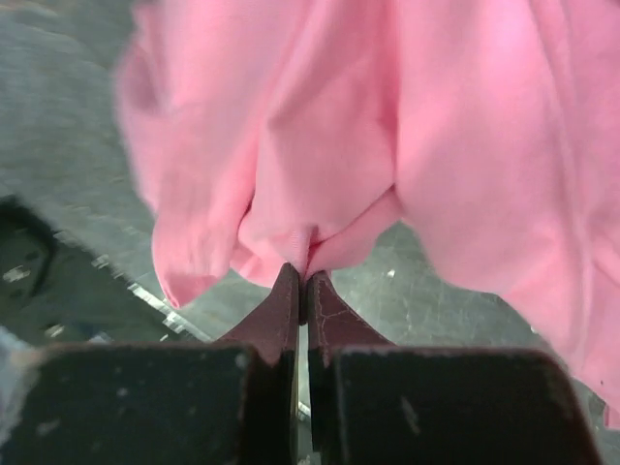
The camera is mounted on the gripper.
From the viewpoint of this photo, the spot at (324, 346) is 75 mm away.
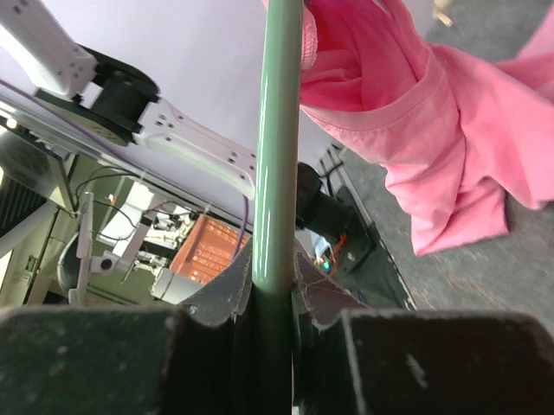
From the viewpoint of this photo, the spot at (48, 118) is 742 mm away.
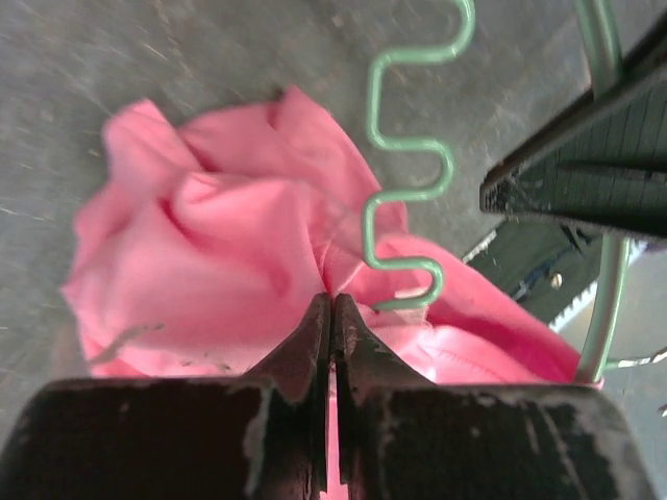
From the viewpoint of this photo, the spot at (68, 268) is 237 mm away.
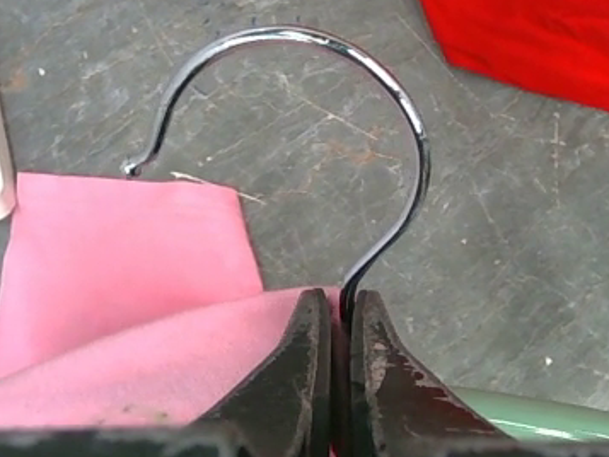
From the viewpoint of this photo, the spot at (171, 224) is 463 mm away.
